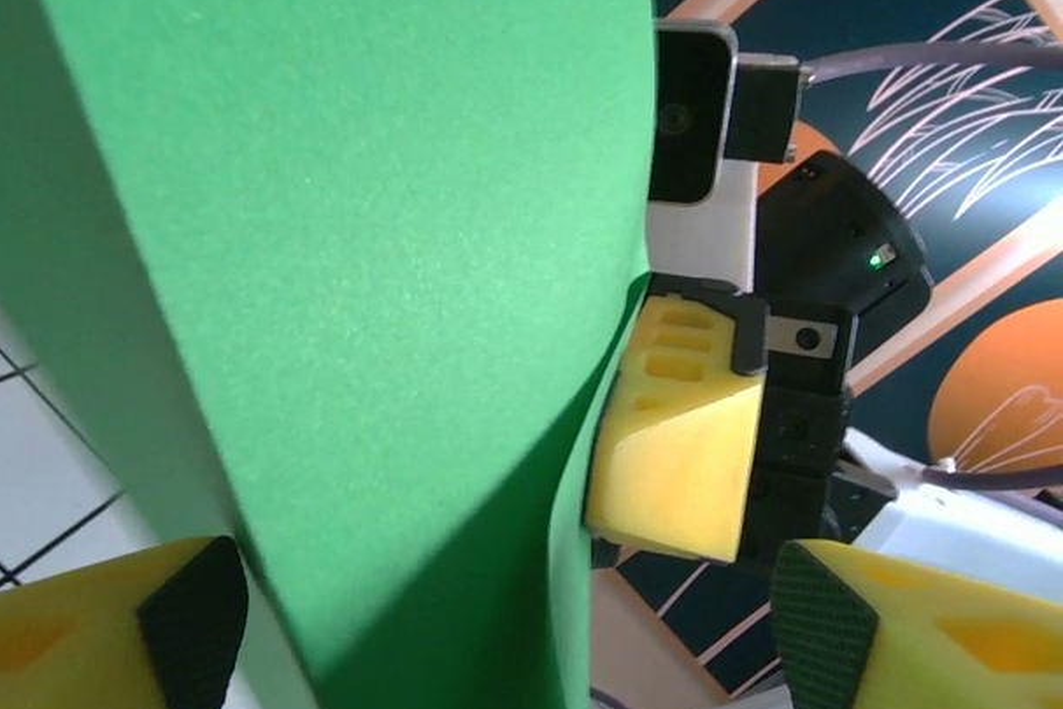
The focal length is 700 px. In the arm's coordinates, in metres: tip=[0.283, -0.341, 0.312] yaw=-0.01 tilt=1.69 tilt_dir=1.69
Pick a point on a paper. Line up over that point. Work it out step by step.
Paper: pixel (344, 244)
Spot straight below the gripper: (508, 571)
Gap right in the picture: about -0.046 m
Gap up in the picture: about -0.009 m, ignoring height (the point only appears above the landing spot because of the viewpoint)
Picture right, in the arm's axes = (cos(yaw), sin(yaw)) = (cos(-0.01), sin(-0.01)) = (1.000, -0.010)
Picture up, in the arm's axes = (-sin(yaw), cos(yaw)) = (0.010, 1.000)
Move = gap right * picture right + gap up * picture up = -0.046 * (1.000, -0.010) + (-0.009) * (0.010, 1.000) = (-0.046, -0.009) m
Goal = tip + move = (0.283, -0.341) + (-0.046, -0.009) = (0.237, -0.350) m
Distance to move = sqrt((-0.046)^2 + (-0.009)^2) = 0.047 m
Lined up before the move (within 0.02 m)? 0.047 >= 0.02, so no
